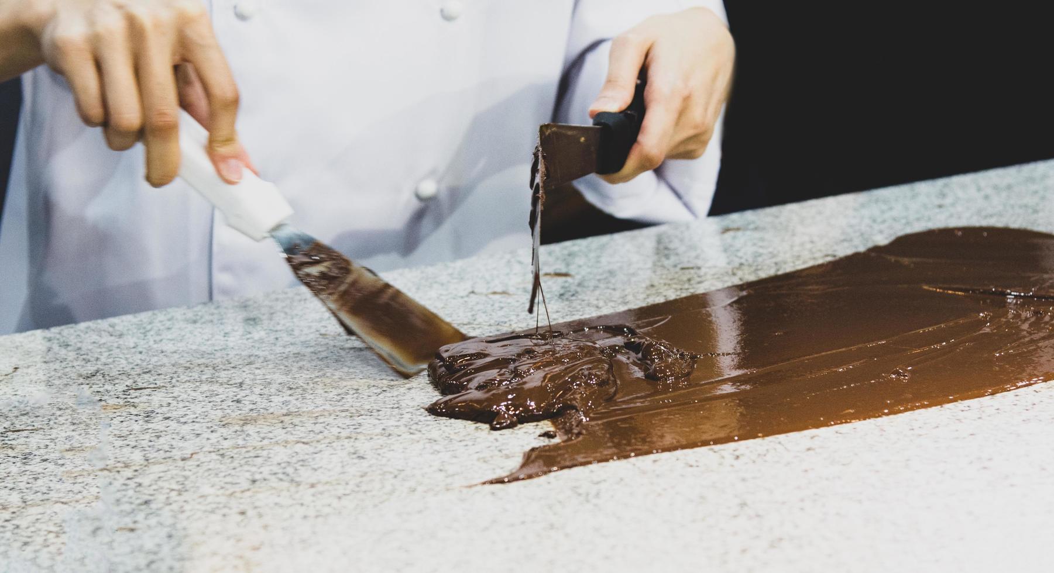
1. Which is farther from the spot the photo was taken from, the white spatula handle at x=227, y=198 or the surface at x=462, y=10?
The surface at x=462, y=10.
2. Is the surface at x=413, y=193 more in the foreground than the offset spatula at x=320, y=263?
No.
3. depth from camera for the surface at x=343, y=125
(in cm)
About 89.9 cm.
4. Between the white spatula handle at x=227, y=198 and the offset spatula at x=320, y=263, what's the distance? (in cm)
About 5.9 cm.
